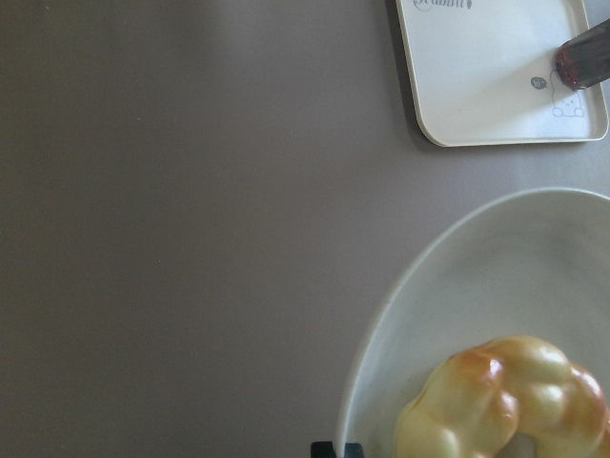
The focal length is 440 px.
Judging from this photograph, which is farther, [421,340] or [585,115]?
[585,115]

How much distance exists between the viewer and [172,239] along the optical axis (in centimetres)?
35.6

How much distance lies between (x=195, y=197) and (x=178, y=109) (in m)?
0.076

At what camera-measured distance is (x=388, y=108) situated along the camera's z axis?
45.6cm

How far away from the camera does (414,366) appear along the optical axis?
193mm

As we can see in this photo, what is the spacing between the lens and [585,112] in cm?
57.9

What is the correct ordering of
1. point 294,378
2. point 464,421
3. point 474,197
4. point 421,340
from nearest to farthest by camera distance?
point 464,421 → point 421,340 → point 294,378 → point 474,197

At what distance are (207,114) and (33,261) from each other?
17.6 cm

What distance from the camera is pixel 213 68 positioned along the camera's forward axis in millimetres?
389

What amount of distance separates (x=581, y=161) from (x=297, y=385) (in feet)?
1.505

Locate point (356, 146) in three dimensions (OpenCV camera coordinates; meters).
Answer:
(0.051, -0.084, 0.435)

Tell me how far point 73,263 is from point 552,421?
0.313 metres

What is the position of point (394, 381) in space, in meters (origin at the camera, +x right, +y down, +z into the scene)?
(0.038, 0.064, 0.189)

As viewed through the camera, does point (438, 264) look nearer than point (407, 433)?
No

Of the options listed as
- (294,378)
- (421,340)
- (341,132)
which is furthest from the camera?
(341,132)

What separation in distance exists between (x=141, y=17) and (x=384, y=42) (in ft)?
0.790

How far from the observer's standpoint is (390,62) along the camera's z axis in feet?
1.524

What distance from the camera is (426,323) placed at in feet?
0.644

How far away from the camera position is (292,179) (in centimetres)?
40.3

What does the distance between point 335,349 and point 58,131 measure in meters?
0.288

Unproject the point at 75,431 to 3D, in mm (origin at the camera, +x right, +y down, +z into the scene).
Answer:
(-163, 142, 313)

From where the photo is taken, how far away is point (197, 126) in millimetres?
376

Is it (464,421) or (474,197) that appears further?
(474,197)
